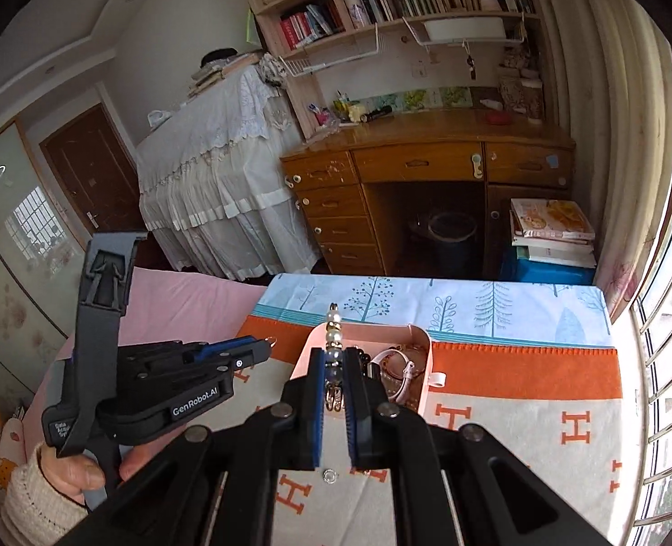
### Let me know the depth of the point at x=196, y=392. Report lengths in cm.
The camera is 12.0 centimeters from the point at x=196, y=392.

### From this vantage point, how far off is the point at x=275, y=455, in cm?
Somewhere near 5.8 centimeters.

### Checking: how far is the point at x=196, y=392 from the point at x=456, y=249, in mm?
About 1223 millimeters, straight-line.

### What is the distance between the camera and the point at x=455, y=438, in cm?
6.1 centimeters.

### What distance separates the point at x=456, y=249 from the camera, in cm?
I'd estimate 116.4 centimeters.

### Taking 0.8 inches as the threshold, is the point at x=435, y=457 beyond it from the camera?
Yep

